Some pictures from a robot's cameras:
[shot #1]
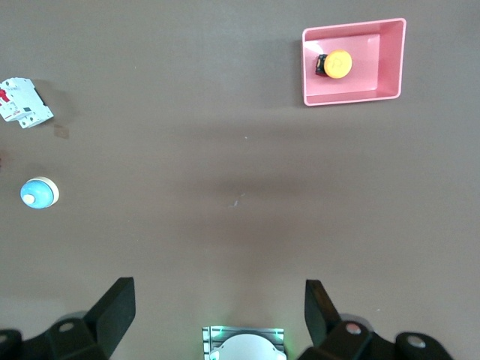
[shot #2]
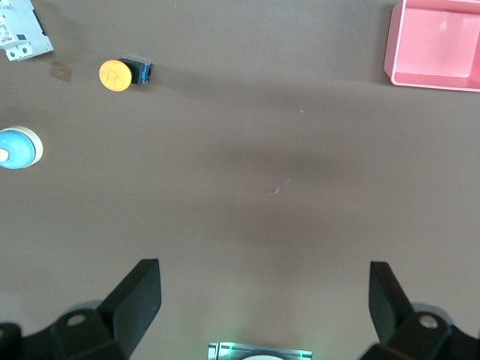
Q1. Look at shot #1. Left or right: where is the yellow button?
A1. right

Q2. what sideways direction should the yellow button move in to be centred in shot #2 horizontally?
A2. right

